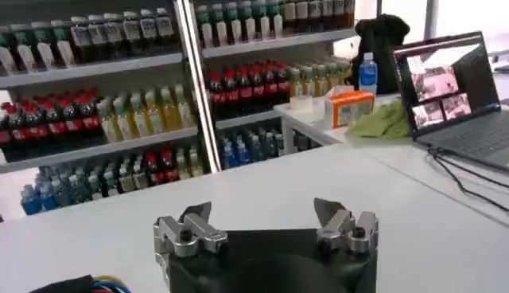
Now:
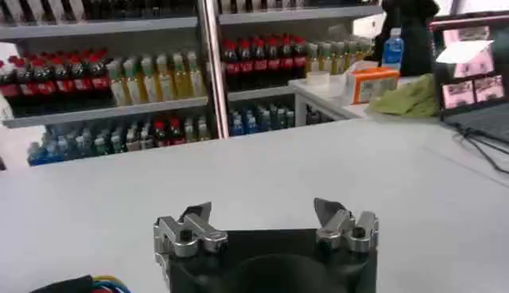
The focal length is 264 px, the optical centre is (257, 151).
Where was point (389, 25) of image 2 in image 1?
[363, 50]
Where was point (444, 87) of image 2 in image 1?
[414, 108]
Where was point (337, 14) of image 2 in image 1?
[315, 40]
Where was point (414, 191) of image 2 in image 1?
[385, 218]
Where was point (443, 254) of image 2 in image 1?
[407, 283]
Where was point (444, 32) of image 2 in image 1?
[408, 58]
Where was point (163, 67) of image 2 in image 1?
[151, 102]
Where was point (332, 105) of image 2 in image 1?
[315, 130]
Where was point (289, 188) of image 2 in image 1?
[268, 223]
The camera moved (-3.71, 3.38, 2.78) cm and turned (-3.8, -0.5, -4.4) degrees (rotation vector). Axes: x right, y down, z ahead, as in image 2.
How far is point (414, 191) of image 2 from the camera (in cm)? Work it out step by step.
Same point in image 1: (385, 218)
Lens distortion: small
Without the rotation = (385, 218) rotated by (3.8, 0.5, 4.4) degrees = (381, 209)
Shift in x = 381 − 414 = -33 px
Pixels from centre = 381 − 257 = 124 px
Depth = (focal length × move right − pixels from centre × move ahead) ÷ shift = (264 × (-3.71) − 124 × 2.78) ÷ (-33) = (-979.44 − 344.72) ÷ (-33) = -1324.16 ÷ (-33) = 40.1 cm
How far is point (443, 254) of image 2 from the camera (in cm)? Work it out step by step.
Same point in image 1: (407, 283)
Lens distortion: small
Without the rotation = (407, 283) rotated by (3.8, 0.5, 4.4) degrees = (396, 273)
Shift in x = 396 − 443 = -47 px
Pixels from centre = 396 − 257 = 139 px
Depth = (focal length × move right − pixels from centre × move ahead) ÷ shift = (264 × (-3.71) − 139 × 2.78) ÷ (-47) = (-979.44 − 386.42) ÷ (-47) = -1365.86 ÷ (-47) = 29.1 cm
